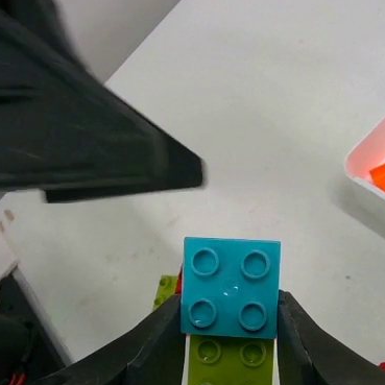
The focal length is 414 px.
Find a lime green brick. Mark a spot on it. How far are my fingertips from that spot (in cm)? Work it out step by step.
Where the fingertips would meet: pixel (231, 302), depth ≈ 14.9 cm
Lime green brick: pixel (230, 373), depth ≈ 13.5 cm
Ahead = object depth - fingertip depth = 13.5 - 14.9 = -1.4 cm
Right of the fingertips ≈ 0.0 cm
Down from the fingertips ≈ 2.2 cm
Distance = √(ahead² + right² + down²) = √((-1.4)² + 0.0² + 2.2²) = 2.6 cm
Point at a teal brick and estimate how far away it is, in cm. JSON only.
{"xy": [231, 286], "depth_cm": 13.0}
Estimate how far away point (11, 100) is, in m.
0.10
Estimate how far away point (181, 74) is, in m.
0.51
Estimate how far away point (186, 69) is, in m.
0.51
